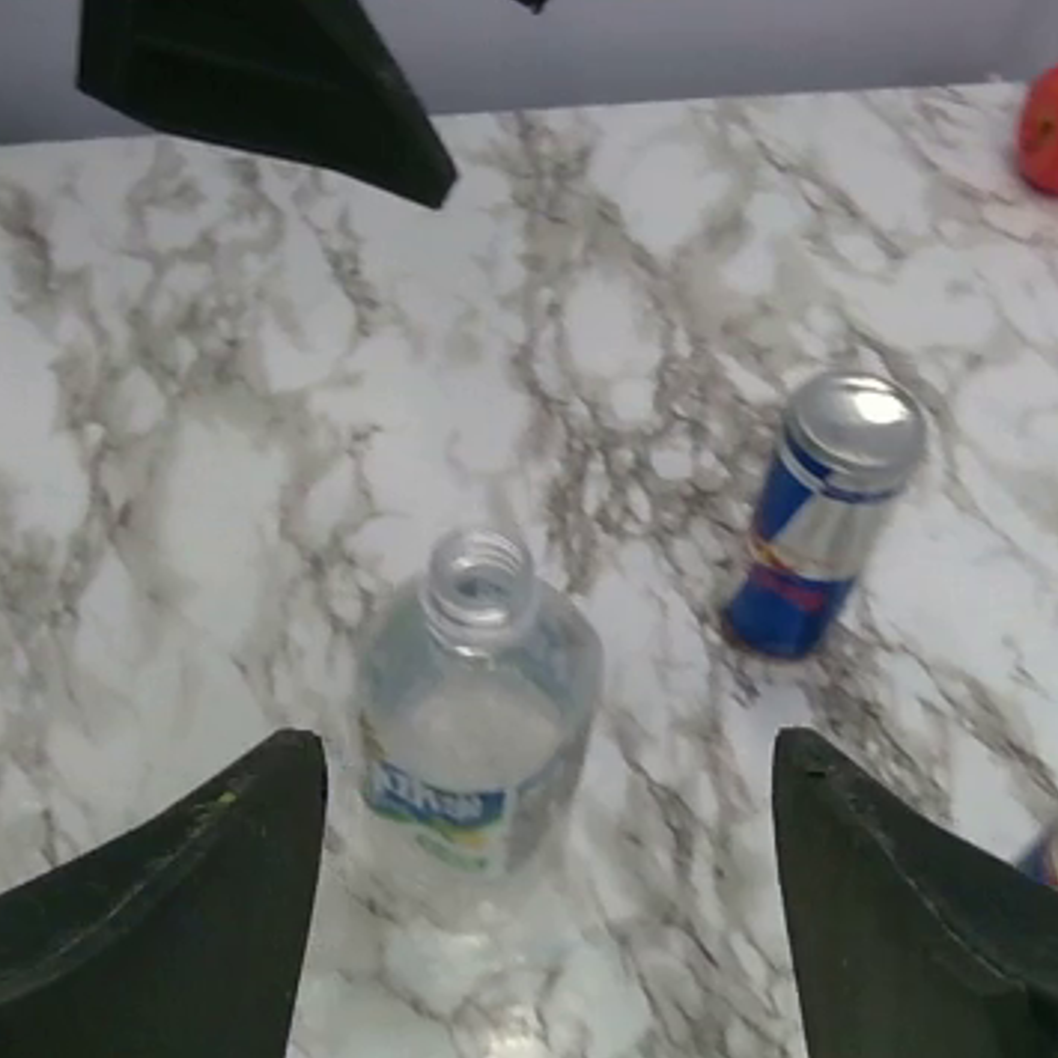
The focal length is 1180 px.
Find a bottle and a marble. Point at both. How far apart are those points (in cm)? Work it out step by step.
Bottle: pixel (481, 666), depth ≈ 30.5 cm
Marble: pixel (210, 388), depth ≈ 57.5 cm
Offset across the image ≈ 20.1 cm
Depth offset = 57.5 - 30.5 = 27.0 cm
Distance = √(offset across the image² + depth offset²) = √(20.1² + 27.0²) = 33.7 cm
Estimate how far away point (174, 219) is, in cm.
64.0
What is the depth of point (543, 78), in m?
0.758
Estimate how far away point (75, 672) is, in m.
0.482
